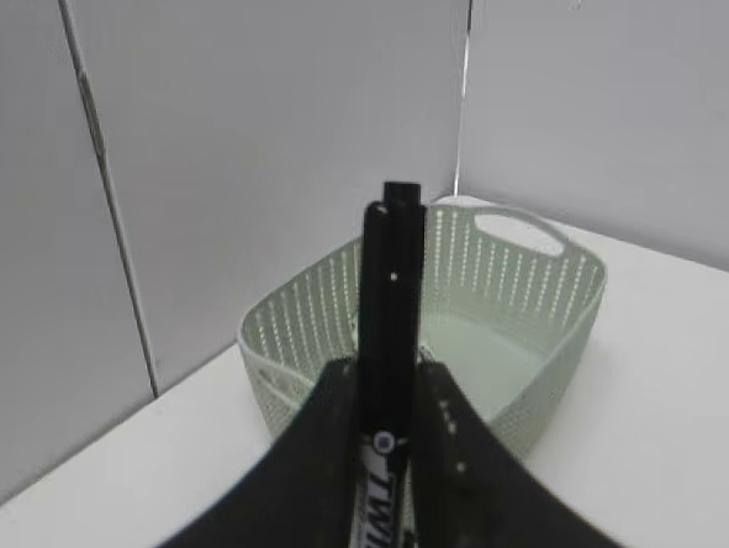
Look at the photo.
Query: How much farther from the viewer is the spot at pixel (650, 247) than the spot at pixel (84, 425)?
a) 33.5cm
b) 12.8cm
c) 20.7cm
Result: c
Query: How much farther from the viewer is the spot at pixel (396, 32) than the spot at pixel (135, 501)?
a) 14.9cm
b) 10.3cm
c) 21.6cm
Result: a
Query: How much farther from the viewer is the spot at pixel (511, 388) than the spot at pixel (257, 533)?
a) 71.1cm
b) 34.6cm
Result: b
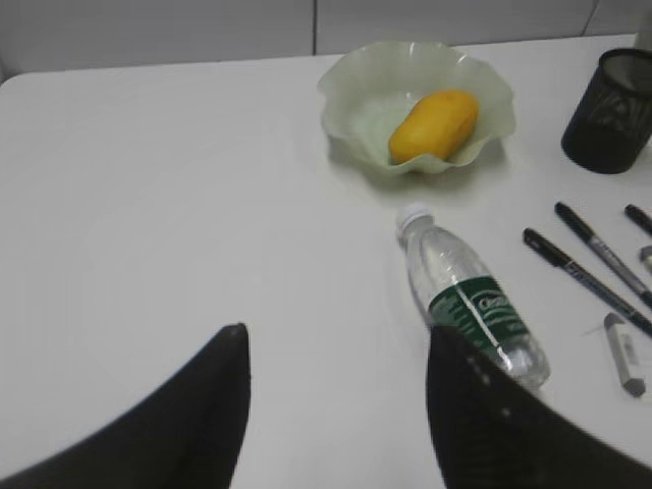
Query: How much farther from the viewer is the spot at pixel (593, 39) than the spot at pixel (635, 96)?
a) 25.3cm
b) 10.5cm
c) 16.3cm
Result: a
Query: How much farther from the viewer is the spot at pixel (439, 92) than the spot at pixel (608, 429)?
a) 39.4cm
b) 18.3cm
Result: b
